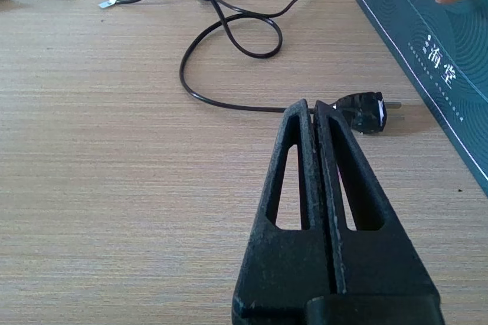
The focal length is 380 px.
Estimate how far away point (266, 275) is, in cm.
7.0
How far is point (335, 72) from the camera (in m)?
0.34
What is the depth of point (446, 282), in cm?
22.3
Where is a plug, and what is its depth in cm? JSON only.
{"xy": [363, 108], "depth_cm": 28.9}
